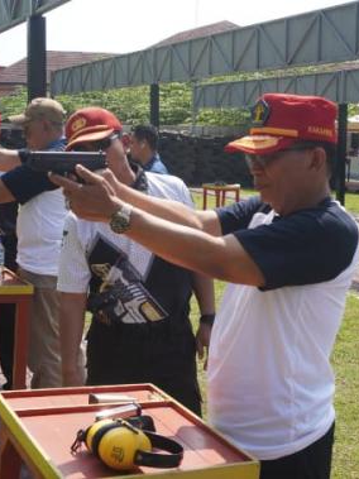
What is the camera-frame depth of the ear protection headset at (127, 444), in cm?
207.6
